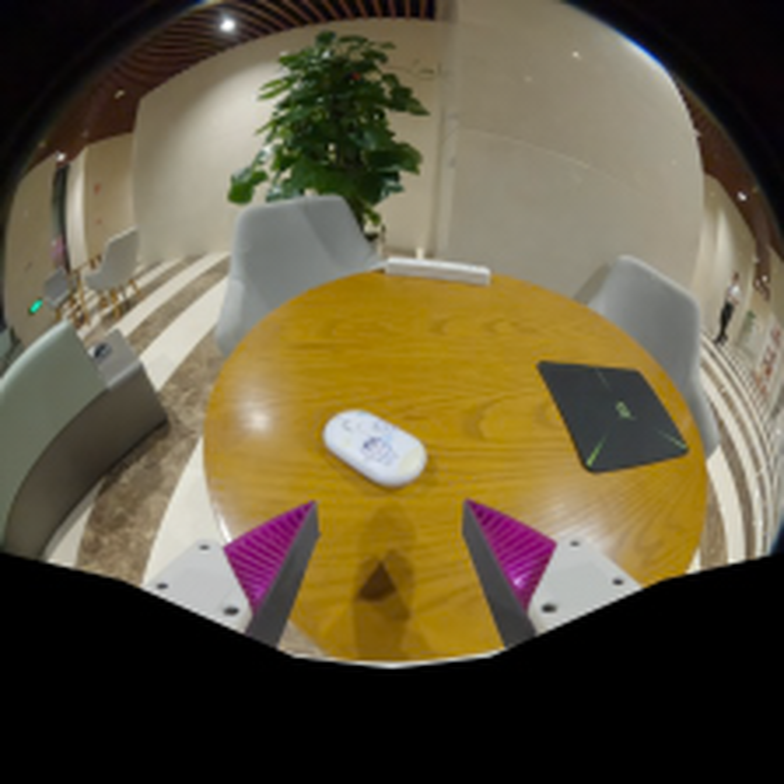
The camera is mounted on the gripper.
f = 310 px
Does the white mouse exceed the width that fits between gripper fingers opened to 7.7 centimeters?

No.

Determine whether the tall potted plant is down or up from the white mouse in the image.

Up.

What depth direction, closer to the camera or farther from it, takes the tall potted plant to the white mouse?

Closer.

